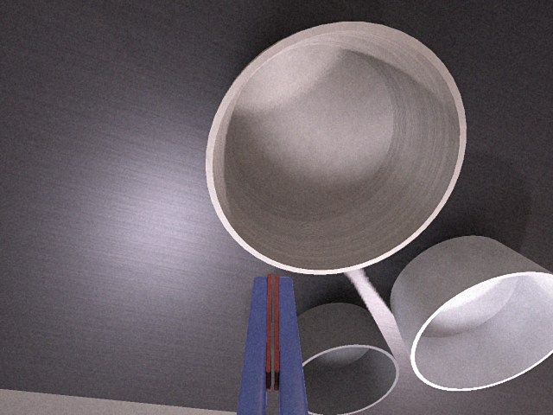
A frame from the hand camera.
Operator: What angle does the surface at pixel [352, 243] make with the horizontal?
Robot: Around 86°
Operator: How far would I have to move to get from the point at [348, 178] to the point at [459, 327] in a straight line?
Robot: Around 6.7 in
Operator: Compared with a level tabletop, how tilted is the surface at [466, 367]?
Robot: Around 83°
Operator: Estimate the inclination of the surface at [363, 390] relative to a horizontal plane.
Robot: Around 88°
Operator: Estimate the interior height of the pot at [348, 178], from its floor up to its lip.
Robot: Around 2.1 in
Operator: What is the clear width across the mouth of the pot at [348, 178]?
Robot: Around 4.0 in
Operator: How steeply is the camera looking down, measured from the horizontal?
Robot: Around 61°
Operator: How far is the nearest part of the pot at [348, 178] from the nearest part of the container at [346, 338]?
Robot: Around 3.0 in
